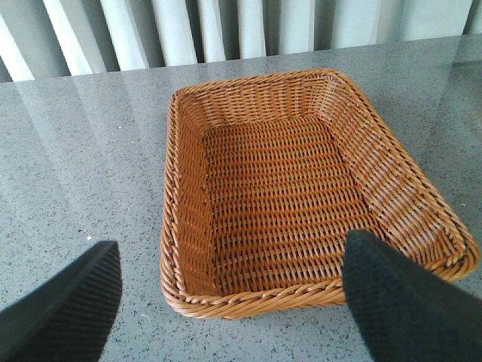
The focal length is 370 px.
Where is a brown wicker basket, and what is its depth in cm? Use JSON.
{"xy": [285, 161], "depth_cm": 45.3}
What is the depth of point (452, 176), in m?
0.434
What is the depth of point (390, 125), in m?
0.517
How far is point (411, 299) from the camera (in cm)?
7.4
